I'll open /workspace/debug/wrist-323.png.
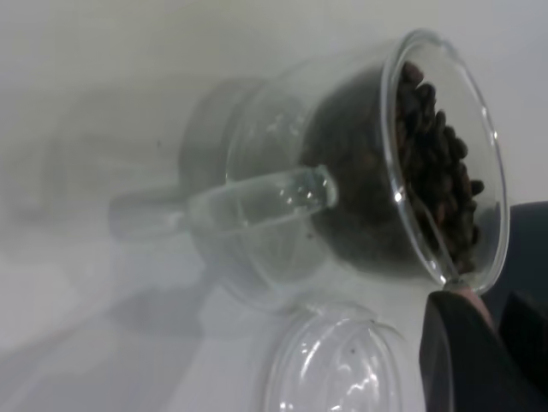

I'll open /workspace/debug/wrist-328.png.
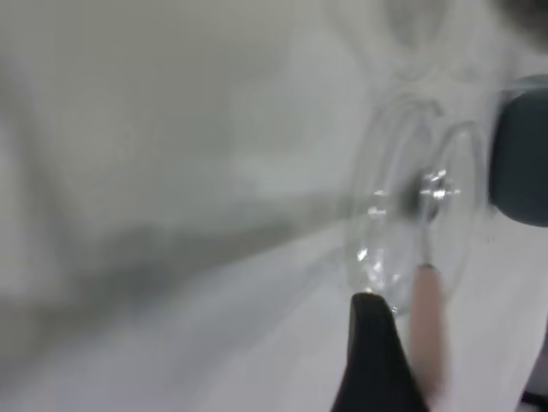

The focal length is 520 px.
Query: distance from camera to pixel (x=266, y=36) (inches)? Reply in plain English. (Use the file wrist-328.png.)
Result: 5.1 inches, roughly.
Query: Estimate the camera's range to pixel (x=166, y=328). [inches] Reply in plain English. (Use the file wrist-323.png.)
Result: That's 6.8 inches.
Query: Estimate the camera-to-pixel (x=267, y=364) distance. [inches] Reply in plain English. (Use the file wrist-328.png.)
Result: Somewhere near 6.3 inches.
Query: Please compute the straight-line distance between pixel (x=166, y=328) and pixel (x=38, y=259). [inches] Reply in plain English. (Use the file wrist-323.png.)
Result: About 1.9 inches.
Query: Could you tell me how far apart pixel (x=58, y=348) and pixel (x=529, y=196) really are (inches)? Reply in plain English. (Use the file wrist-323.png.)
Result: It's about 16.3 inches.
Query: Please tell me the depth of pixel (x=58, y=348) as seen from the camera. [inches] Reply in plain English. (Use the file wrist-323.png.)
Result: It's 5.8 inches away.
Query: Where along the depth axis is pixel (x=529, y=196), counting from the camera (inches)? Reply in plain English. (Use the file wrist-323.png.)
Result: Somewhere near 17.9 inches.
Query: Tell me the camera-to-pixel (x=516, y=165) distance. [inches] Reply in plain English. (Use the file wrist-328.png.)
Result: 13.0 inches or so.
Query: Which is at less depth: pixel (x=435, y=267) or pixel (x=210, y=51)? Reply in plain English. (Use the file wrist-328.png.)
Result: Looks like pixel (x=210, y=51).
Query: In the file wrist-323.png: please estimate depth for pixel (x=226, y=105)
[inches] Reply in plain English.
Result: About 8.2 inches from the camera.
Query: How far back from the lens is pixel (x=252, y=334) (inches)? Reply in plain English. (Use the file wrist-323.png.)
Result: Depth: 7.9 inches.
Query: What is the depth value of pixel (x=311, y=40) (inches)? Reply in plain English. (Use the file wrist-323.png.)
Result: 10.1 inches from the camera.
